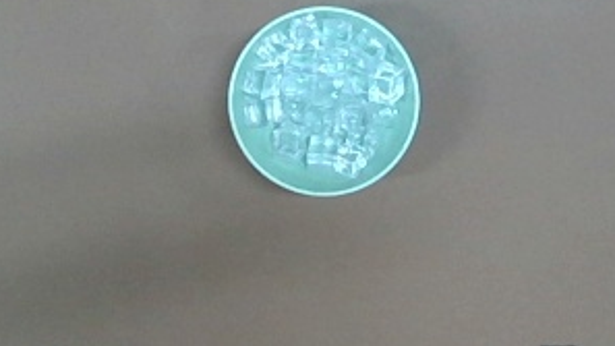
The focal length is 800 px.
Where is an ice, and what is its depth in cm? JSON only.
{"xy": [330, 94], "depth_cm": 58.4}
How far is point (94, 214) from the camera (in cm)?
62.5
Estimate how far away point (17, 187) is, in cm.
62.2
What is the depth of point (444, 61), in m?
0.615
